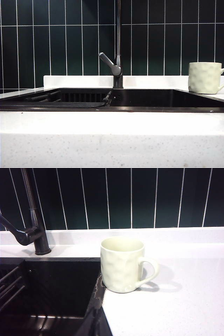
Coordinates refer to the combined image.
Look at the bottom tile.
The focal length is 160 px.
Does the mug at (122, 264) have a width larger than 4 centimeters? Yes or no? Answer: yes
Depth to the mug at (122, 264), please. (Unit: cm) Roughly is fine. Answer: roughly 29 centimeters
